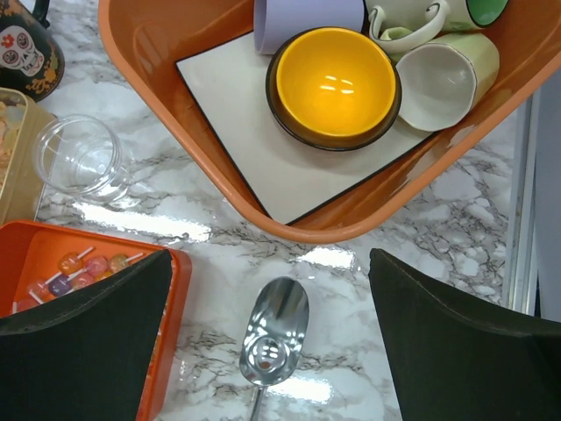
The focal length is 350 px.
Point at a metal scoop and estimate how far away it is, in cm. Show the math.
Position in the image: (277, 324)
Endpoints: (243, 341), (298, 356)
Size in the image = sqrt((298 - 243)^2 + (356 - 341)^2) = 57 px
Actual size: about 5.6 cm
Depth = focal length * actual size / size in the image = 350 * 5.6 / 57 = 34.4 cm
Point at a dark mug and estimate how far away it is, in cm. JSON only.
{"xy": [31, 59], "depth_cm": 36.5}
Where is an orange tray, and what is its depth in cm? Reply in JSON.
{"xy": [146, 34], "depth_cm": 29.7}
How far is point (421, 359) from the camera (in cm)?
9.3
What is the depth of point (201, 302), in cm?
38.2
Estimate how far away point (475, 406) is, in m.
0.070
